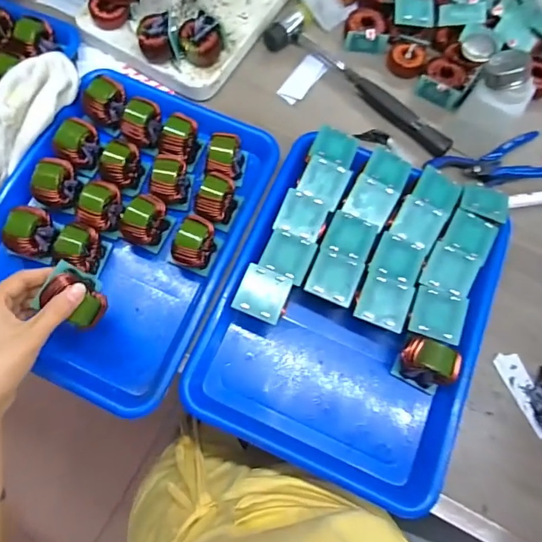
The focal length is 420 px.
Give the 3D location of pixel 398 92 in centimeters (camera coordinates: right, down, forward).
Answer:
(16.6, -23.6, 56.6)

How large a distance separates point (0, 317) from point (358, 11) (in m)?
0.553

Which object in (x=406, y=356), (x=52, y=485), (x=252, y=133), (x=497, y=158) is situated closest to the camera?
(x=406, y=356)

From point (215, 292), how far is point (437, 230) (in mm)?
230

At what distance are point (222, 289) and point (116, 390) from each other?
13.9 centimetres

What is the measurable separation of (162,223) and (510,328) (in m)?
0.389

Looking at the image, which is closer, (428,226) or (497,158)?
(428,226)

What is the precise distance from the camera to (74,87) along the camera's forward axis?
0.447 meters

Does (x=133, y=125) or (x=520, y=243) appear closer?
(x=133, y=125)

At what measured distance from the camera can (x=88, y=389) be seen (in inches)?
15.27

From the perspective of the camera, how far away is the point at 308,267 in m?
0.411

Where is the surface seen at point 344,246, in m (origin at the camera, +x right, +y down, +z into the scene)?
(0.071, -0.024, 0.415)

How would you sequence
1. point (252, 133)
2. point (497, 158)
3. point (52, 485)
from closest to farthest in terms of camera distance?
point (252, 133)
point (497, 158)
point (52, 485)

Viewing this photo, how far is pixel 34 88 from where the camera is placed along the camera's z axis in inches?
16.65

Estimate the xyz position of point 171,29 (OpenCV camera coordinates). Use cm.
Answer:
(-11.0, -26.6, 45.5)

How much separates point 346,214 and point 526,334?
0.768ft

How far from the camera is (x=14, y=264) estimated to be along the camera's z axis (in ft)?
1.444

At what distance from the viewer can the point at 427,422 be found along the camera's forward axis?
410mm

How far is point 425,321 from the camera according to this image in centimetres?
40.4

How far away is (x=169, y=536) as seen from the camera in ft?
1.211

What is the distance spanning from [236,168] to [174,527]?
0.357 m

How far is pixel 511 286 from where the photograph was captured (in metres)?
0.472
